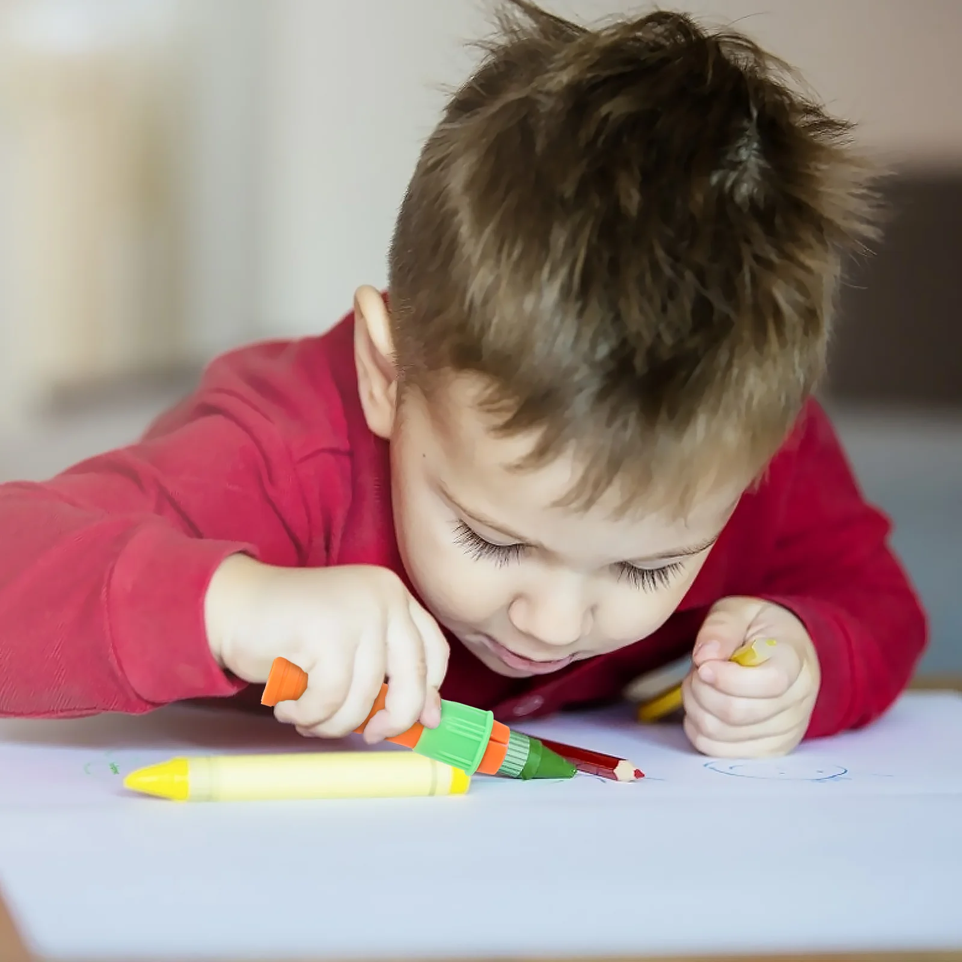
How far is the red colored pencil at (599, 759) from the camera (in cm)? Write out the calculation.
Edge pixels: (544, 745), (640, 770)
Actual size parallel to the image plane ≈ 2.8 cm
Apparent size = √((640 - 544)² + (770 - 745)²) = 99 px
Focal length ≈ 2900 px
Depth = focal length · actual size / apparent size = 2900 · 2.8 / 99 = 82.0 cm
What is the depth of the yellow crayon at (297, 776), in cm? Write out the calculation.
Edge pixels: (124, 780), (463, 771)
Actual size parallel to the image plane ≈ 9.0 cm
Apparent size = √((463 - 124)² + (780 - 771)²) = 339 px
Depth = focal length · actual size / apparent size = 2900 · 9.0 / 339 = 77.0 cm
